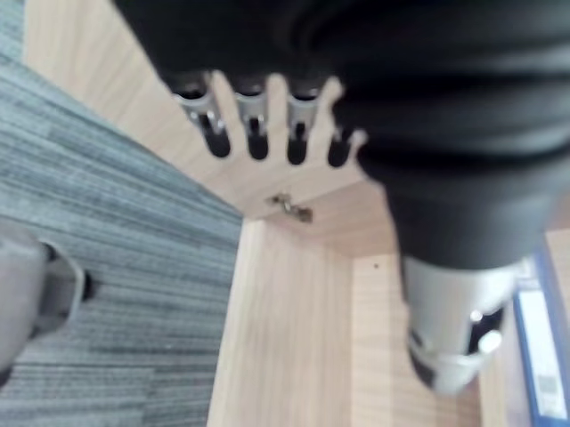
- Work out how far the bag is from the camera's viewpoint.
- I don't see any bag in this image.
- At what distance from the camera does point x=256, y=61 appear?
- 6.5 centimetres
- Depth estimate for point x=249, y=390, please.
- 50.8 centimetres
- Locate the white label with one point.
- x=533, y=342
